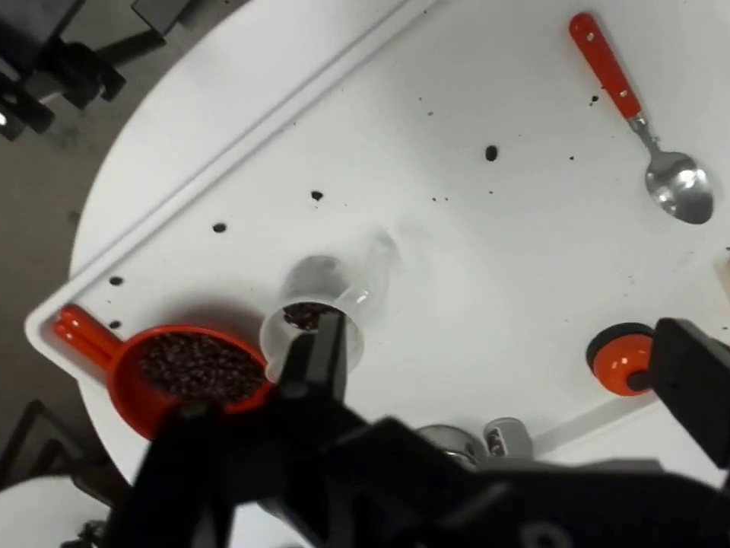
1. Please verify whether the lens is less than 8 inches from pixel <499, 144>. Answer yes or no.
No
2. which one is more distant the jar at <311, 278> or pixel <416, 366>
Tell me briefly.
Between the jar at <311, 278> and pixel <416, 366>, the more distant from the lens is pixel <416, 366>.
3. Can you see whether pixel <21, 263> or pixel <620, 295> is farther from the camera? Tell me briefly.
When pixel <21, 263> and pixel <620, 295> are compared by camera distance, the farther is pixel <21, 263>.
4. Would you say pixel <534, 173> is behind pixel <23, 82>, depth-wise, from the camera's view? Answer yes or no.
Yes
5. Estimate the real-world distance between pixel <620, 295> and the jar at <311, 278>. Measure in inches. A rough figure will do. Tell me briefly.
Between pixel <620, 295> and the jar at <311, 278>, the distance is 11 inches.
